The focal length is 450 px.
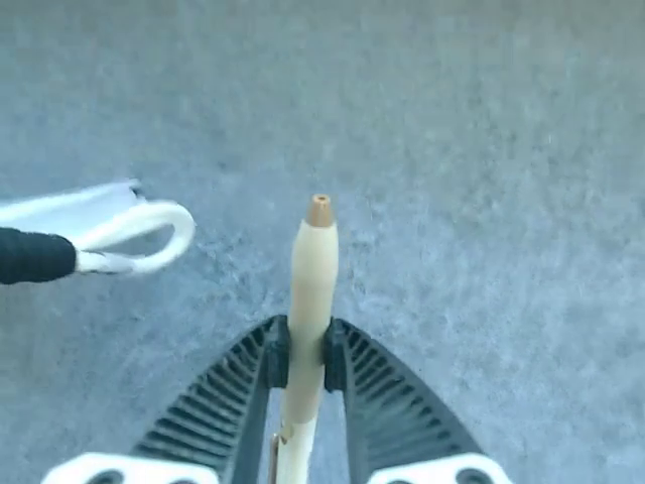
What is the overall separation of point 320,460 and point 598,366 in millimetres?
154

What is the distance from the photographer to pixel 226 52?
33.6 cm

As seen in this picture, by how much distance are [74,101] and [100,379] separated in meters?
0.210

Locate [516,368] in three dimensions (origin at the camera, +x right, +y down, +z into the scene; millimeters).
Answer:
(97, 68, 244)

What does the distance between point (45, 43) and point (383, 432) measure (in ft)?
1.379

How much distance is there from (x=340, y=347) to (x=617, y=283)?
0.665 ft

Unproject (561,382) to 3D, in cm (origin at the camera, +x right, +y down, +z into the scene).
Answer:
(11.9, 7.3, 23.8)

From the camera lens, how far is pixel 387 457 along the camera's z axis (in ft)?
0.266

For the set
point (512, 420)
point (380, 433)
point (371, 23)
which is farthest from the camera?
point (371, 23)

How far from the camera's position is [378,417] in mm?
91

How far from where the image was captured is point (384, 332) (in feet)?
0.856

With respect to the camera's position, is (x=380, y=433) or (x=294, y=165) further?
(x=294, y=165)

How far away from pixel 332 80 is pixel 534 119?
0.135 m

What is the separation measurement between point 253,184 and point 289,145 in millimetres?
36

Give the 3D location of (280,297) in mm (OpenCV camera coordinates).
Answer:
(-33, 34, 277)

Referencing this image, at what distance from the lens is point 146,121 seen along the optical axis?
13.03 inches

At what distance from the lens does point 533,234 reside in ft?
0.867

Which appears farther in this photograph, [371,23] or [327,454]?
[371,23]

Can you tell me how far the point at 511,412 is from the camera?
0.780 ft

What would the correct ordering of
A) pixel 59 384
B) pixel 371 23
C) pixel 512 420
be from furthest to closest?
pixel 371 23 → pixel 59 384 → pixel 512 420

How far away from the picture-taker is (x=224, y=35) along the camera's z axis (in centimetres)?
34.0

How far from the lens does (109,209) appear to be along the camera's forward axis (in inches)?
11.68

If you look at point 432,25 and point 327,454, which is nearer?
point 327,454
